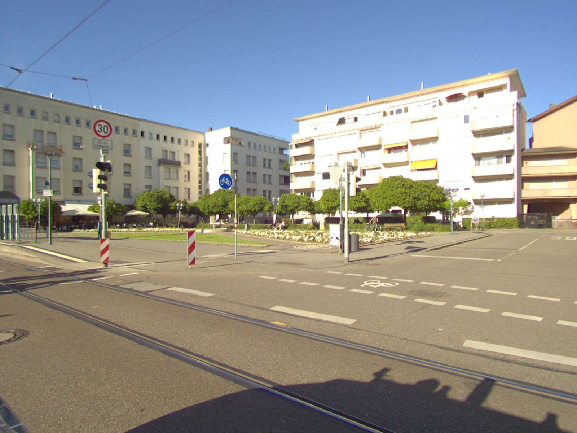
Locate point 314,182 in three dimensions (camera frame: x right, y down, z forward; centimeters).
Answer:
(424, -560, 6057)

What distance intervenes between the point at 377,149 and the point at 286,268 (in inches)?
1808

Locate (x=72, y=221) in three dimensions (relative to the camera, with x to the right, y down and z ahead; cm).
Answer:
(-3487, 81, 5654)

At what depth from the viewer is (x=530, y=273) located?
10299 millimetres

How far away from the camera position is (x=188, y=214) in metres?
61.8

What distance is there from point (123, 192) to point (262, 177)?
27602mm

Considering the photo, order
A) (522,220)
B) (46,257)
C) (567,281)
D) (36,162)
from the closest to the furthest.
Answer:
(567,281) → (46,257) → (522,220) → (36,162)

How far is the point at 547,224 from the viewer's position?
43327 mm

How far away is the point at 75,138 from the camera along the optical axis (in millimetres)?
52640

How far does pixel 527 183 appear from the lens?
1871 inches

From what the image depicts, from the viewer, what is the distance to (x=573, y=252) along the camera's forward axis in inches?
674

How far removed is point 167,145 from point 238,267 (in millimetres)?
59555

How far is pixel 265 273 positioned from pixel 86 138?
54.9m

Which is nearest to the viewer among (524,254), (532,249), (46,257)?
(46,257)

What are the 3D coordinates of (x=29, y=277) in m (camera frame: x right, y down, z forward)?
(-7.09, 1.62, 9.53)

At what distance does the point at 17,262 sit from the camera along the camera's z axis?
1328 centimetres

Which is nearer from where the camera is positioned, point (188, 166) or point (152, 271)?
point (152, 271)

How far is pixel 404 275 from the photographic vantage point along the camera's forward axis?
984 cm

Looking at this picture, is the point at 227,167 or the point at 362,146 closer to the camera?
the point at 362,146

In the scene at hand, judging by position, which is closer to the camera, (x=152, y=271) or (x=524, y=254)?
(x=152, y=271)

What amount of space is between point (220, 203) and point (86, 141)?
926 inches

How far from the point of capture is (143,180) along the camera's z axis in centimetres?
6144

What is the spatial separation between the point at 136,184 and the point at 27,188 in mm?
16035
